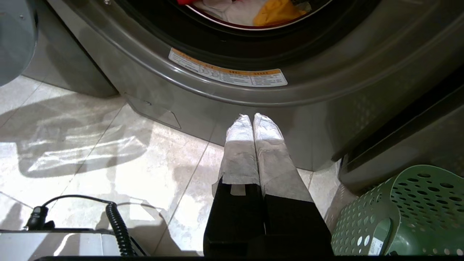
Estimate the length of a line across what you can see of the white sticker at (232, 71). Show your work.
Actual span ≈ 24.9 cm
Edges: (170, 59), (287, 82)
Apparent span = sqrt((287 - 170)^2 + (82 - 59)^2) = 119 px
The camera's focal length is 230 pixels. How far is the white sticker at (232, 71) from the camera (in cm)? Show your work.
Distance from the camera = focal length * actual span / apparent span = 230 * 24.9 / 119 = 48.1 cm
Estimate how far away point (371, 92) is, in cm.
35.2
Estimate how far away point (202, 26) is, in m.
0.473
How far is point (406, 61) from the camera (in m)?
0.278
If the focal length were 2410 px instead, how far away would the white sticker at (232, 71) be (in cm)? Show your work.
Distance from the camera = focal length * actual span / apparent span = 2410 * 24.9 / 119 = 504.3 cm
